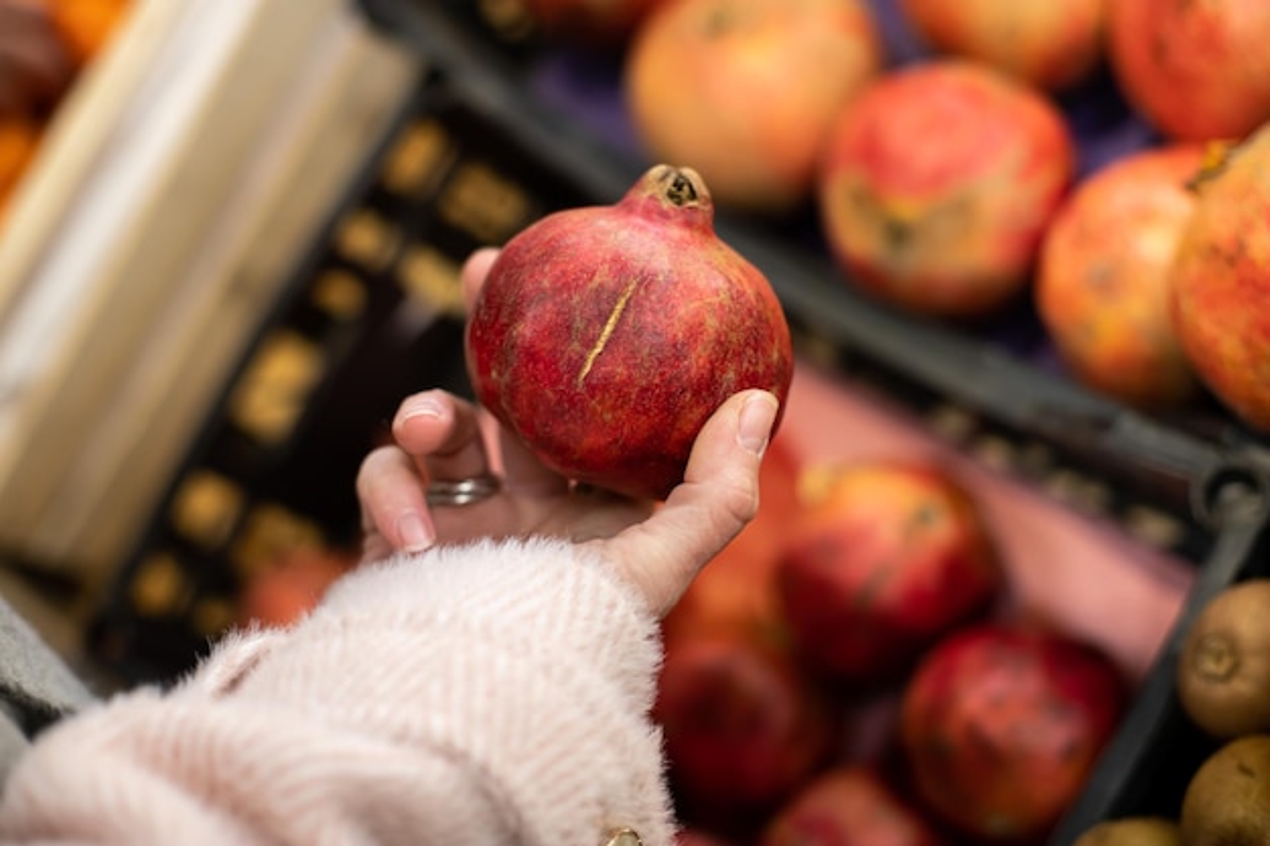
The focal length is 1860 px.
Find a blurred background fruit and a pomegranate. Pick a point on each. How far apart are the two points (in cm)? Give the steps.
Blurred background fruit: at (1120, 276), depth: about 66.7 cm
Pomegranate: at (625, 335), depth: about 50.9 cm
Gap across the image: about 17.9 cm
Depth gap = 66.7 - 50.9 = 15.8 cm
Total distance = sqrt(gap across the image^2 + depth gap^2) = sqrt(17.9^2 + 15.8^2) = 23.9 cm
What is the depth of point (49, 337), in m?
0.984
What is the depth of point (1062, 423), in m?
0.690
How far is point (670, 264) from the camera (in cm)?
51.6
